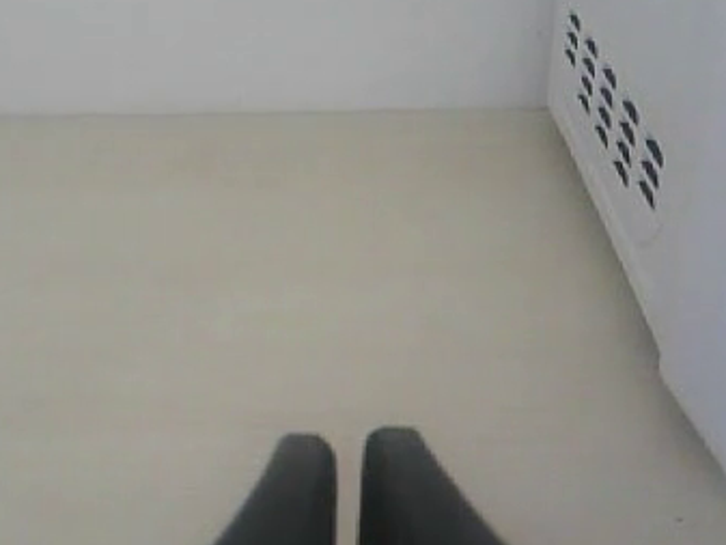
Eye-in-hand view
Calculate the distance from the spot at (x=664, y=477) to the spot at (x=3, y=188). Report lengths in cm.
37.7
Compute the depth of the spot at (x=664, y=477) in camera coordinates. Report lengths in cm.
39.1
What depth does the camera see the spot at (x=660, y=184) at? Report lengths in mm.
445
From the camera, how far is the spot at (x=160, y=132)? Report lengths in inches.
25.1
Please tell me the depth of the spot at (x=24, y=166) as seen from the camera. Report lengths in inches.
23.6
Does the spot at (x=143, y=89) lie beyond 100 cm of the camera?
No
